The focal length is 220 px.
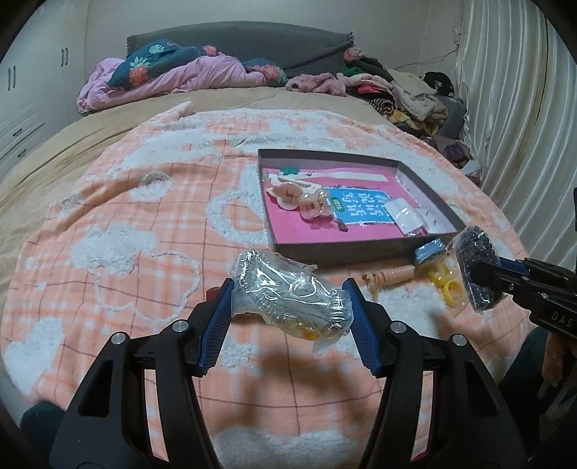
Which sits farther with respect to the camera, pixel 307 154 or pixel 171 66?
pixel 171 66

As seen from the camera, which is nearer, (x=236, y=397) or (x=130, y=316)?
(x=236, y=397)

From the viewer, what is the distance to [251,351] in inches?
6.53

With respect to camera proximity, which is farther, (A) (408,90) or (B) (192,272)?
(A) (408,90)

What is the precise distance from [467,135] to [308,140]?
1.795 m

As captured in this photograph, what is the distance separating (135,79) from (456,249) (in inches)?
62.48

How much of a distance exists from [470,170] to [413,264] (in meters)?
1.512

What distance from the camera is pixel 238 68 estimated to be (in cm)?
115.5

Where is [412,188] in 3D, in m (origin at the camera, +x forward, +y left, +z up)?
(0.390, -0.249, 0.083)

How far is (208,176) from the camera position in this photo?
1.087 feet

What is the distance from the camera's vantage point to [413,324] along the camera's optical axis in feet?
0.650

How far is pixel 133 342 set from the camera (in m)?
0.062

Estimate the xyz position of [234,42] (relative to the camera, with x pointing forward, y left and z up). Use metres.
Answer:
(1.373, 0.467, 1.630)

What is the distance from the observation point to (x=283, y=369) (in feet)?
0.518

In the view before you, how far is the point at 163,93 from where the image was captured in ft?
3.468

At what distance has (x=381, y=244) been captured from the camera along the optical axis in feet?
0.736

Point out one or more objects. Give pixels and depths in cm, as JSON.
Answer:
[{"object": "grey padded headboard", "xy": [252, 40], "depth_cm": 139.6}, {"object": "orange-and-white checked fleece blanket", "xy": [144, 224], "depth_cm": 25.0}]

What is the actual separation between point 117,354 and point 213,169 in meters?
0.325
